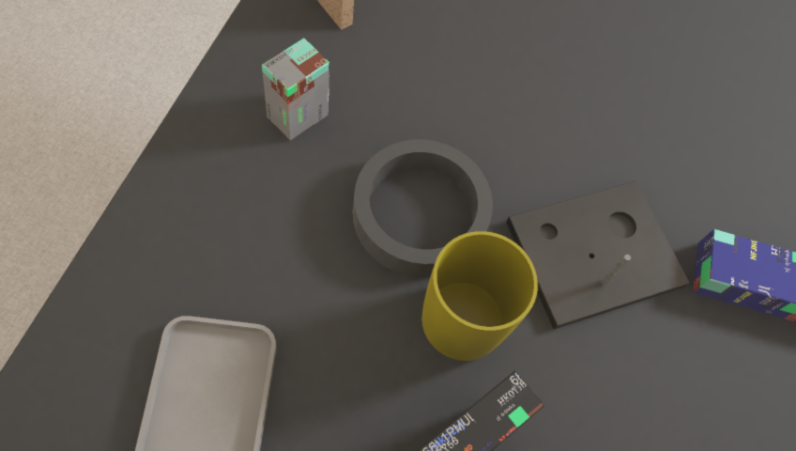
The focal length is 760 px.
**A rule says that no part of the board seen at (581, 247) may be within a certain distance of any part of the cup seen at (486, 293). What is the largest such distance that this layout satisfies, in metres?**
0.029 m

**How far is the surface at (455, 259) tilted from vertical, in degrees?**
2°

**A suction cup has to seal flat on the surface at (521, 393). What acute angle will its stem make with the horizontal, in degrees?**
90°

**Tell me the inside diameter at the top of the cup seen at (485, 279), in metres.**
0.058 m

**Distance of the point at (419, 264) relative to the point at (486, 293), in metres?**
0.054 m

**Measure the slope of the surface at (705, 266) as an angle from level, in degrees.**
90°

